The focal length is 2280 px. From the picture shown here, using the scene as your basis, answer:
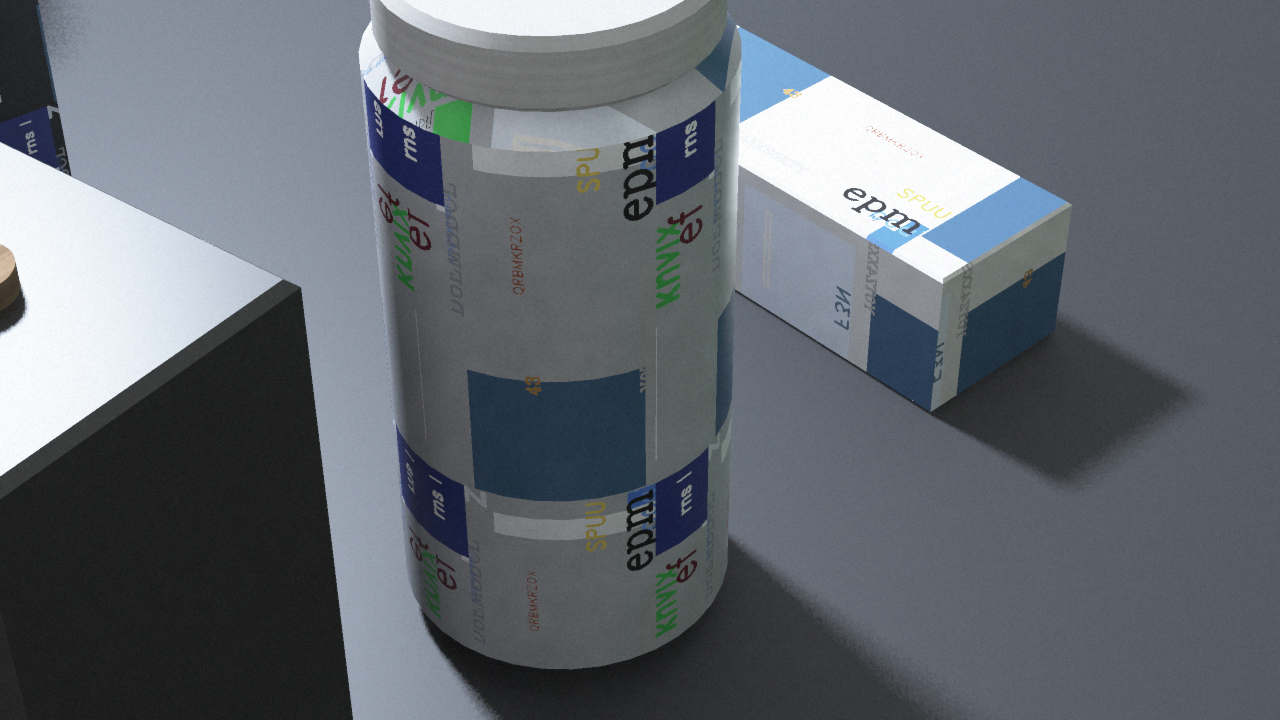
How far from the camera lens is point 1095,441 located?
1.758 ft

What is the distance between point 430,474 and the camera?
1.483 feet

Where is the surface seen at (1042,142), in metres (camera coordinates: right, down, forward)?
(0.112, -0.061, 0.635)

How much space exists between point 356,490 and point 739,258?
0.385 ft

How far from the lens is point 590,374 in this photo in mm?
423

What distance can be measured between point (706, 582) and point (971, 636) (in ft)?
0.192

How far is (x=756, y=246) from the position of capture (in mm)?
566

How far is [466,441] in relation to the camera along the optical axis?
0.438m

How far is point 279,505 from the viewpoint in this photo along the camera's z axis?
40.2 cm

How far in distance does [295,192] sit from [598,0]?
24.2cm

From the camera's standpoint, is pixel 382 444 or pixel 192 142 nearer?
pixel 382 444

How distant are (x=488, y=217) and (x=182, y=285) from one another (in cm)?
5.6

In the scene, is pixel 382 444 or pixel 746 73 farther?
pixel 746 73

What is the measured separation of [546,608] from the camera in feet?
1.510

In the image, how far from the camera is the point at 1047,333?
565 millimetres

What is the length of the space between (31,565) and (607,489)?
4.92 inches

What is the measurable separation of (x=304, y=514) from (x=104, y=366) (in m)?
0.058

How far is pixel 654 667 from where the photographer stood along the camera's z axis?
480 millimetres

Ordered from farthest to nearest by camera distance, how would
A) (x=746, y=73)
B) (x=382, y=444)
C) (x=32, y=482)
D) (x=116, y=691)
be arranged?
(x=746, y=73), (x=382, y=444), (x=116, y=691), (x=32, y=482)

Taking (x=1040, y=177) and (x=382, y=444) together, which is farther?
(x=1040, y=177)

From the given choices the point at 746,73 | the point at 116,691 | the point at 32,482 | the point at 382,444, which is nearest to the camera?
the point at 32,482

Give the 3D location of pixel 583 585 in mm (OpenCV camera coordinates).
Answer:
(-11, 45, 457)

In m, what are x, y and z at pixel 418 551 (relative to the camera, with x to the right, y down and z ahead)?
(-0.046, 0.040, 0.473)
